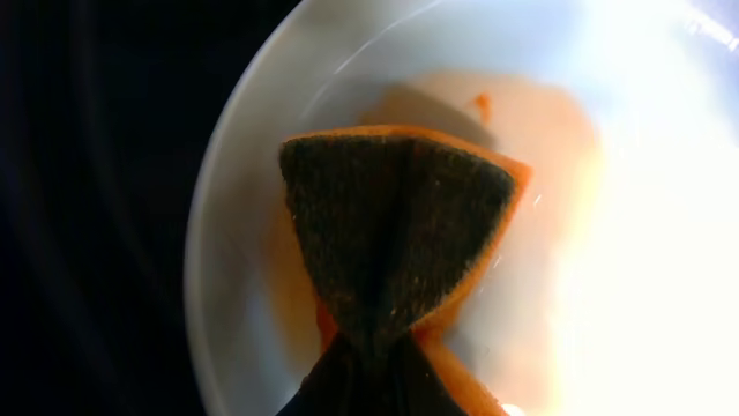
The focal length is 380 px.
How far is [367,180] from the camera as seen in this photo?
3.50 inches

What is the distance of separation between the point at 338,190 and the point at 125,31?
3.28 inches

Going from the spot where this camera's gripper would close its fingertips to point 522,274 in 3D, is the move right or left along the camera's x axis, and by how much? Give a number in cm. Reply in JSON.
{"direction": "right", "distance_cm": 4.4}

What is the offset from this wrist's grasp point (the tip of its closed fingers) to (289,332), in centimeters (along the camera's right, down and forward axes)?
(-2.4, 0.3, 1.5)

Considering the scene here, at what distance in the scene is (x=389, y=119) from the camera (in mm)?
108

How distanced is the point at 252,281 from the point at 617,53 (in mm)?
123

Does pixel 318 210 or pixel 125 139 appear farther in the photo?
pixel 125 139

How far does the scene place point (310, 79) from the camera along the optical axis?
0.356ft

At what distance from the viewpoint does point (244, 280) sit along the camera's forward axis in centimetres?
10.9

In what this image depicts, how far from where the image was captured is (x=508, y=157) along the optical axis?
106 millimetres

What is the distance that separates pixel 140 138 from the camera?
109 millimetres

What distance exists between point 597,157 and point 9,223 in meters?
0.169

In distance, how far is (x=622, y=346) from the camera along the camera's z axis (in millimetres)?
105

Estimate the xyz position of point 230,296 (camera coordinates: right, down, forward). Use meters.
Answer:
(-0.041, 0.025, 0.108)

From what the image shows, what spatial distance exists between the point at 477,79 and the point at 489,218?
0.142 ft

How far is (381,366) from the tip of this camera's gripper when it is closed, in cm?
1.8

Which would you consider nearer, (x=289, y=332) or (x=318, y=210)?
(x=318, y=210)

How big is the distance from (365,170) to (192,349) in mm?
71

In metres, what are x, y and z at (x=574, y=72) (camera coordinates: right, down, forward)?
(0.057, -0.038, 0.105)

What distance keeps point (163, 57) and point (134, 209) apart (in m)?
0.045

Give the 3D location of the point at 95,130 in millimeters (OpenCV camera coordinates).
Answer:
(-81, -23, 109)

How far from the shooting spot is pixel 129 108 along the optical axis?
10.9 cm

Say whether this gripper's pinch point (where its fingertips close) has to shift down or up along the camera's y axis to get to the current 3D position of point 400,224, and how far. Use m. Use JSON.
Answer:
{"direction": "up", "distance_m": 0.030}

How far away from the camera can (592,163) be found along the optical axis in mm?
105

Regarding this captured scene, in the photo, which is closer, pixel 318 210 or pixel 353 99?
pixel 318 210
